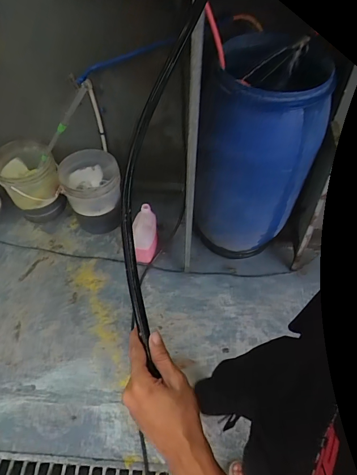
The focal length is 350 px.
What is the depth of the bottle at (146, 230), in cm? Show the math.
Opposite edges: (143, 204), (146, 264)
True size: about 30.3 cm
Size in pixels = sqrt((146 - 143)^2 + (264 - 204)^2) = 60 px
Distance = focal length * true size / size in pixels = 350 * 30.3 / 60 = 176.8 cm
